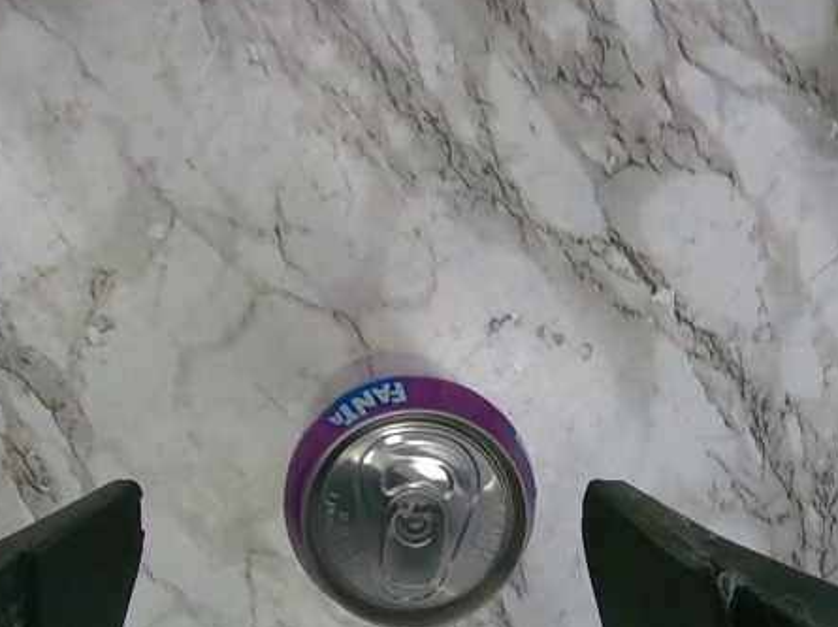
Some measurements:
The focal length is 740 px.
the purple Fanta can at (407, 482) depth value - 0.174m
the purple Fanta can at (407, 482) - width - 0.059m
